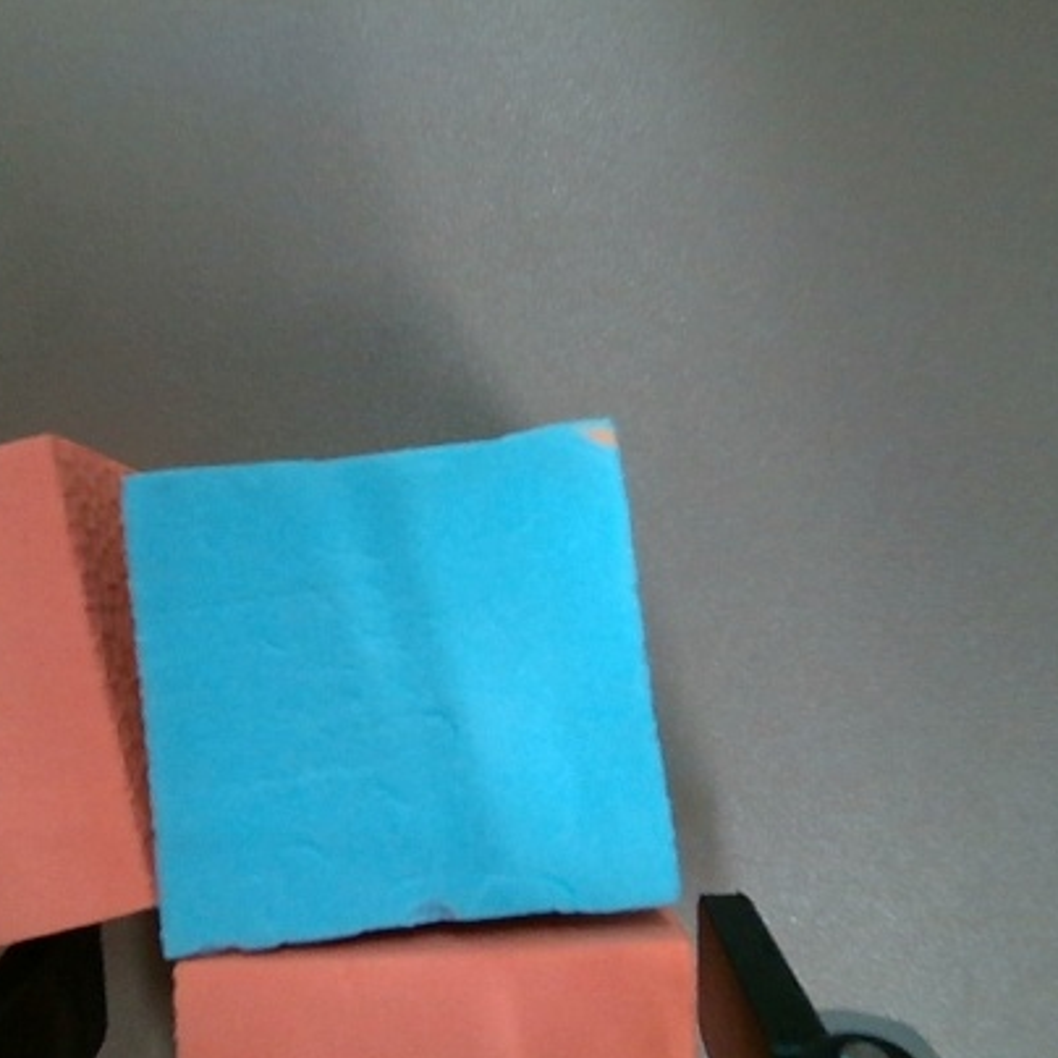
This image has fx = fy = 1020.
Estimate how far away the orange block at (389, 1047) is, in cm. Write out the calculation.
Physical span ~ 6.2 cm
Edges: (175, 1055), (696, 1037)
Span in the image = sqrt((696 - 175)**2 + (1055 - 1037)**2) = 521 px
Distance from the camera = focal length * physical span / span in the image = 1020 * 6.2 / 521 = 12.1 cm
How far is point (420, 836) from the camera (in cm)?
12.0
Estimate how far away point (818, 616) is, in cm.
18.2
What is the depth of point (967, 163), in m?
0.19
